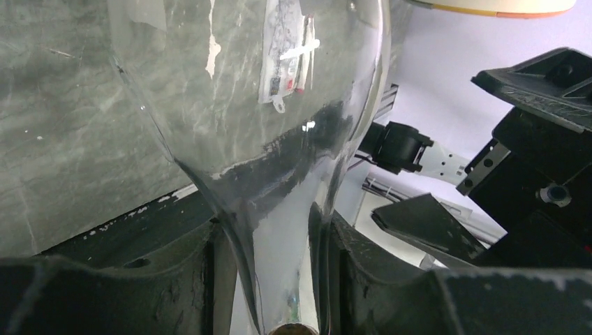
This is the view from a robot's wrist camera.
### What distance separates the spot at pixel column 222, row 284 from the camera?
0.091 m

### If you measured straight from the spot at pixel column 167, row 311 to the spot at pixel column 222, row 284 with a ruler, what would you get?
0.037 m

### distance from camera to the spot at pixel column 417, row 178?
0.812 m

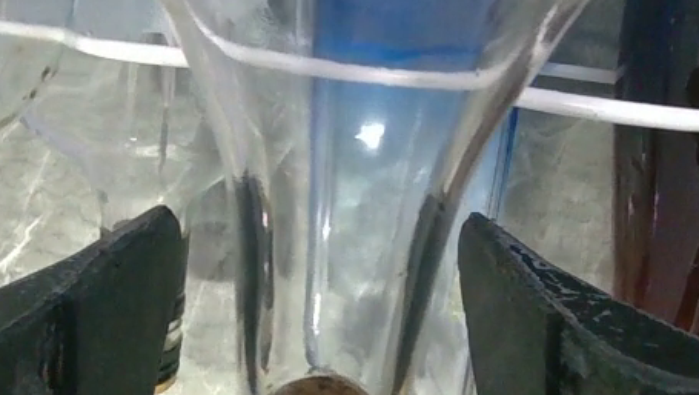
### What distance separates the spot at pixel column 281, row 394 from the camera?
0.117 m

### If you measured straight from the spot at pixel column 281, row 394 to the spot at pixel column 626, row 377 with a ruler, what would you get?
0.066 m

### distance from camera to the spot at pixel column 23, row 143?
0.285 m

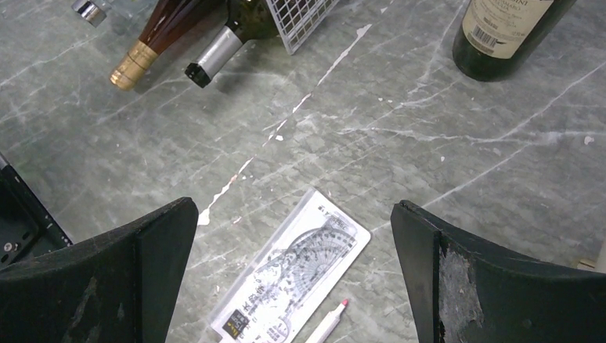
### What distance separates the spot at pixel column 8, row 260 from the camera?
0.402 m

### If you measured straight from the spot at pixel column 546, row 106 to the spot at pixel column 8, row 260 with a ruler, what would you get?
0.628 m

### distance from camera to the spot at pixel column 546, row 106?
0.345 m

